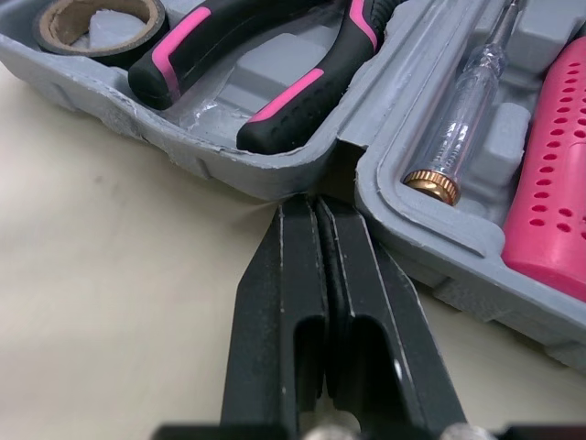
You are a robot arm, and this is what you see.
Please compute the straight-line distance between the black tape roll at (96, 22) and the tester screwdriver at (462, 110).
Roughly 12.0 centimetres.

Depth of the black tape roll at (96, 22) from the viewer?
Roughly 11.7 centimetres.

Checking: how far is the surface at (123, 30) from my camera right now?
Roughly 11.6 centimetres.

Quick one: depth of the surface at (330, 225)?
Roughly 7.3 centimetres.

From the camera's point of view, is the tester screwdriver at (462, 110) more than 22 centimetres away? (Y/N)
N.

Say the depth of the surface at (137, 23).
Roughly 12.0 centimetres.

